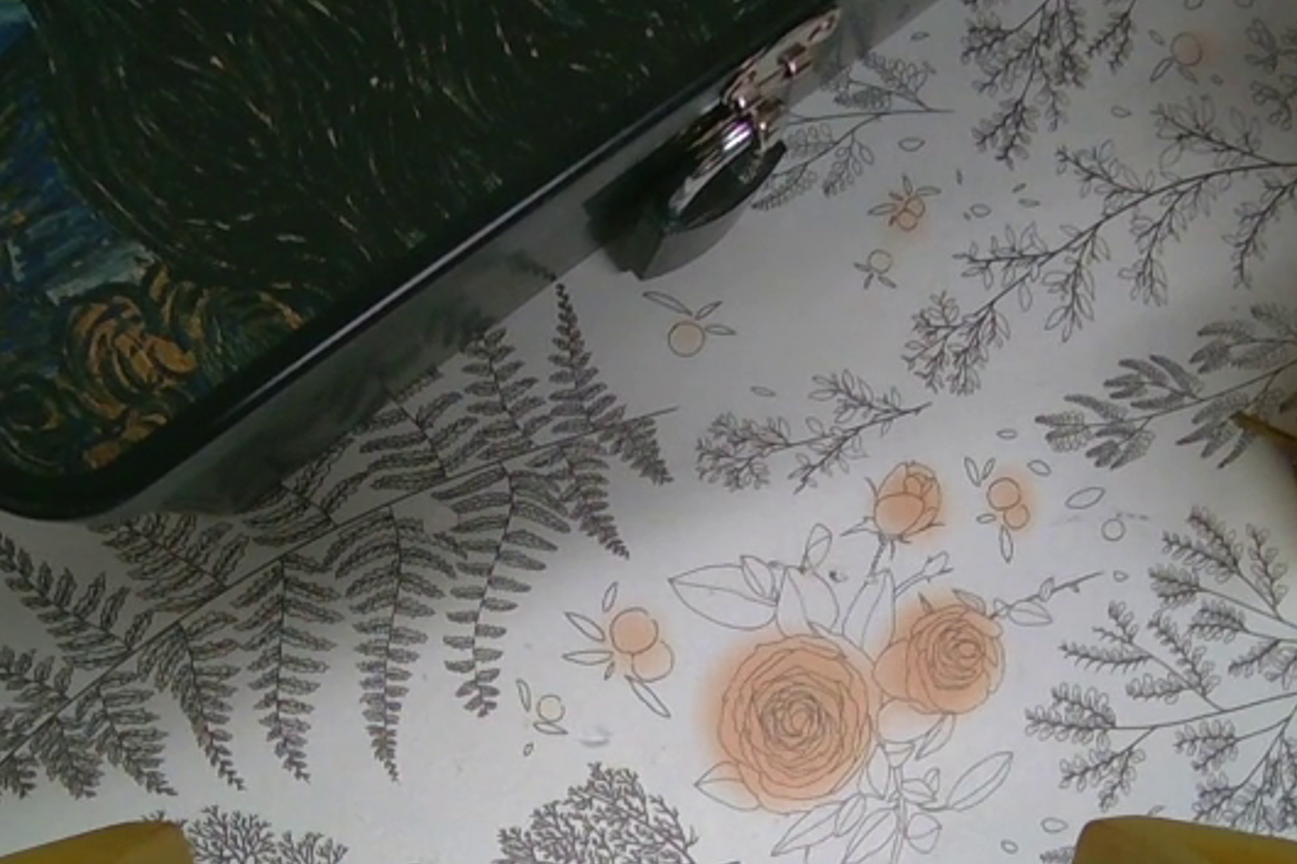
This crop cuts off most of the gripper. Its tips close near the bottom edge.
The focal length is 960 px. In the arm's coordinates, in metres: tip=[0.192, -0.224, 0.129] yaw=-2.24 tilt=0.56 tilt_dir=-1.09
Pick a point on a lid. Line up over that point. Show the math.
Lid: at (162, 145)
Where the gripper would land: (534, 700)
Gap right in the picture ≈ -0.055 m
Gap up in the picture ≈ 0.080 m
Picture right, in the arm's axes = (cos(yaw), sin(yaw)) = (cos(-2.24), sin(-2.24)) = (-0.620, -0.784)
Picture up, in the arm's axes = (-sin(yaw), cos(yaw)) = (0.784, -0.620)
Move = gap right × picture right + gap up × picture up = -0.055 × (-0.620, -0.784) + 0.080 × (0.784, -0.620) = (0.097, -0.006) m
Goal = tip + move = (0.192, -0.224) + (0.097, -0.006) = (0.289, -0.230) m
Length of the move = √(0.097² + (-0.006)²) = 0.097 m
Lined up to begin with (within 0.02 m)? 0.097 ≥ 0.02, so no
